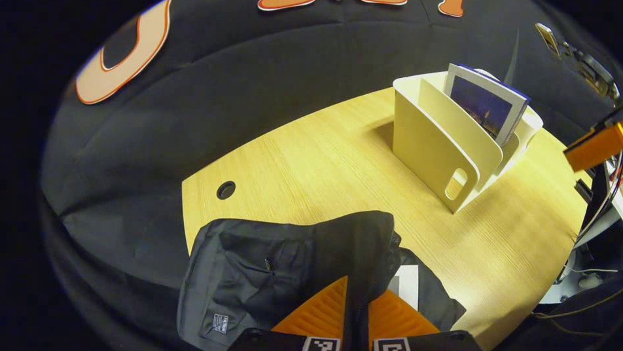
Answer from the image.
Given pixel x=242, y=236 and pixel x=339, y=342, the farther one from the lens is pixel x=242, y=236.
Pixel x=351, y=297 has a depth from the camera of 10.2 centimetres.
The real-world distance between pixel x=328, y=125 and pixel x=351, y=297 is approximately 53.0 centimetres.
